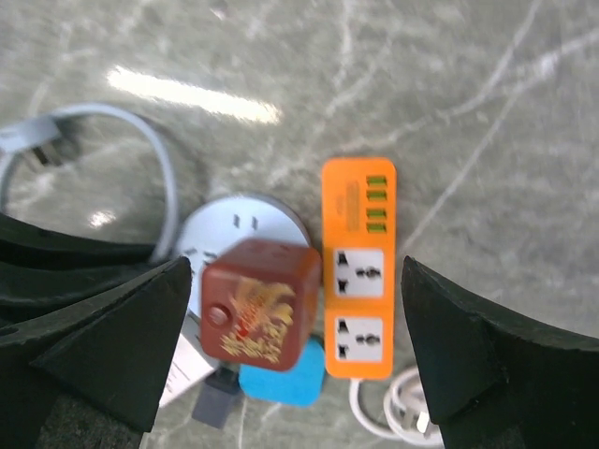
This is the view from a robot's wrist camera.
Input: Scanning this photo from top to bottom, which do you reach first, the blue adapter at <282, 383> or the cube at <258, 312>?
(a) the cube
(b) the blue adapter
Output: (a)
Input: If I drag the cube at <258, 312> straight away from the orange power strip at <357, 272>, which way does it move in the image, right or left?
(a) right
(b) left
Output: (b)
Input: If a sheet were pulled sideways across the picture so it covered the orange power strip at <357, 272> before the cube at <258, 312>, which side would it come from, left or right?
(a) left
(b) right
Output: (b)
